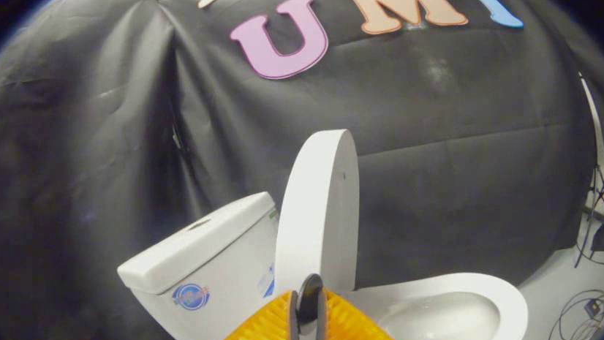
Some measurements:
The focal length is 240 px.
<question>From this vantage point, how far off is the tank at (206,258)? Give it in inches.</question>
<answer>10.5 inches</answer>
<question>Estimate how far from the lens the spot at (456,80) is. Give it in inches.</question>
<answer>20.9 inches</answer>
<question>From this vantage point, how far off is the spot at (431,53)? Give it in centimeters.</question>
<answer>54.2 centimeters</answer>
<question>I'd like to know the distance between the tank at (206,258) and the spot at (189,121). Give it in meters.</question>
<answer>0.625 meters</answer>
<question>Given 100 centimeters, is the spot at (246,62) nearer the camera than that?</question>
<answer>yes</answer>
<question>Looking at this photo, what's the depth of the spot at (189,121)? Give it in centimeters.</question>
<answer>73.7 centimeters</answer>
